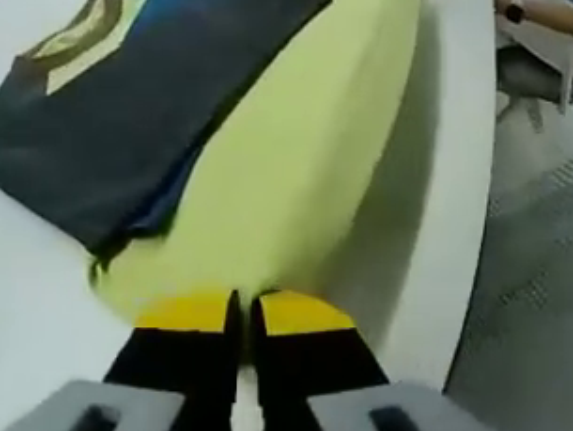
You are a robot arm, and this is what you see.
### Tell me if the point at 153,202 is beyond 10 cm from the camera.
Yes

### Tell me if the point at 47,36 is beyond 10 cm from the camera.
Yes

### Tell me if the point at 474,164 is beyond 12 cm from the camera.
Yes

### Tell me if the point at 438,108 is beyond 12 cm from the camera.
Yes

